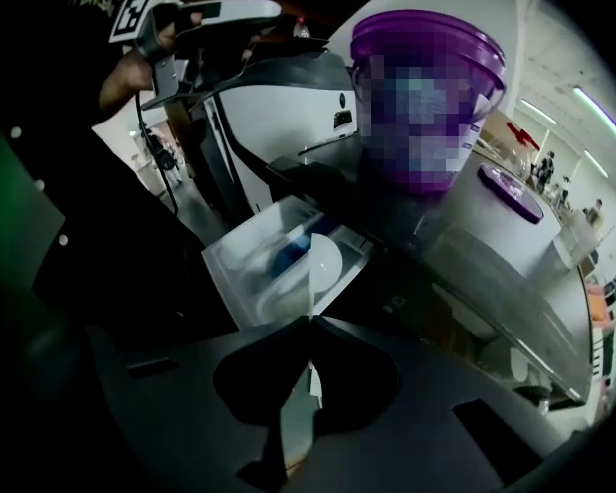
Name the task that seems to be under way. Apparently adding detergent to a washing machine drawer
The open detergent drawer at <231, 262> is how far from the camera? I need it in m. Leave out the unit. 0.181
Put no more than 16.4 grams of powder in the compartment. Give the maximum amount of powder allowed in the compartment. 16.4 grams
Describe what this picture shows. A wide-angle gripper view shows a white scoop-like object over an open drawer with a blue part inside, a purple bucket on the surface above, and people in the background of a bright room.
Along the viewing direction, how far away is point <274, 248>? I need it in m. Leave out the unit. 0.182
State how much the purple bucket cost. Can't tell from the photo
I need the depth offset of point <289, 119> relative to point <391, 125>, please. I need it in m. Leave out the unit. 0.217
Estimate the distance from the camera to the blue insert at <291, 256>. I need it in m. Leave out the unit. 0.176
